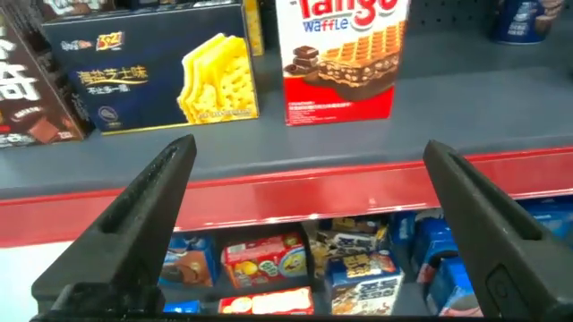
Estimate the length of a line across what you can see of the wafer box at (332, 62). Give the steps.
Real size: about 9.7 cm
Opposite edges: (282, 62), (399, 62)
Size in pixels = 399 - 282 = 117 px
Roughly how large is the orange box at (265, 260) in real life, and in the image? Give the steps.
Real size: about 15.6 cm
Opposite edges: (224, 269), (304, 252)
Size in pixels = sqrt((304 - 224)^2 + (269 - 252)^2) = 82 px
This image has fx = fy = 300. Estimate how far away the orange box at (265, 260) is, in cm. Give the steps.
Distance = focal length * real size / size in pixels = 300 * 15.6 / 82 = 57.1 cm
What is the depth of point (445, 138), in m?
0.251
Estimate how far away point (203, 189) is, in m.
0.235
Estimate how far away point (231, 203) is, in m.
0.238
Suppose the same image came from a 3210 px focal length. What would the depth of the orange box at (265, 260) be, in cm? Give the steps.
Distance = focal length * real size / size in pixels = 3210 * 15.6 / 82 = 610.7 cm
